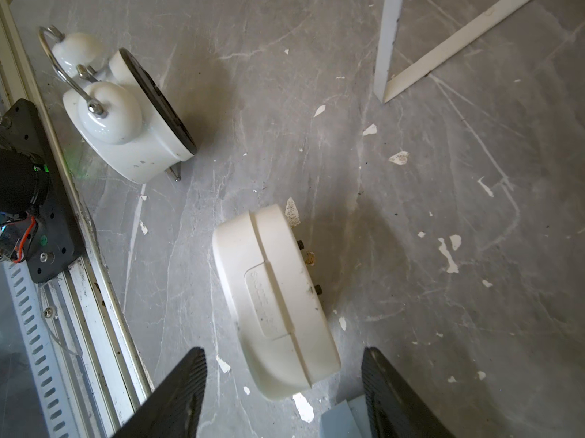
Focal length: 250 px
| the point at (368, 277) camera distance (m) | 0.19 |
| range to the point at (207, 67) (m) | 0.23 |
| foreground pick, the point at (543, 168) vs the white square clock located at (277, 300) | white square clock located at (277, 300) |
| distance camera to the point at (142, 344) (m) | 0.23 |
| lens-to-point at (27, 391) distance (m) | 0.25 |
